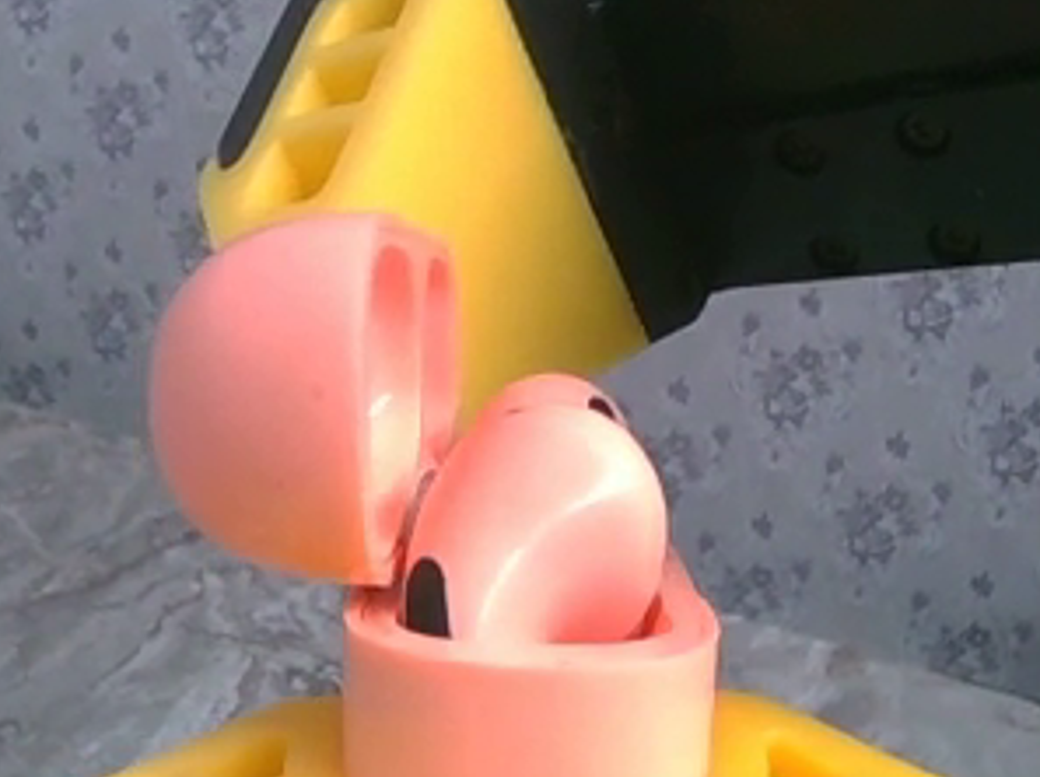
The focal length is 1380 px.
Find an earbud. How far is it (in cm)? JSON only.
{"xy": [541, 523], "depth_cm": 7.1}
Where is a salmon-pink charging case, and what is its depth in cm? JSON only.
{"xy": [527, 750], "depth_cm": 6.5}
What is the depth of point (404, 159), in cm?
14.3
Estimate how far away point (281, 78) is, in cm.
15.5
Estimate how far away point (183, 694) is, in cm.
57.9
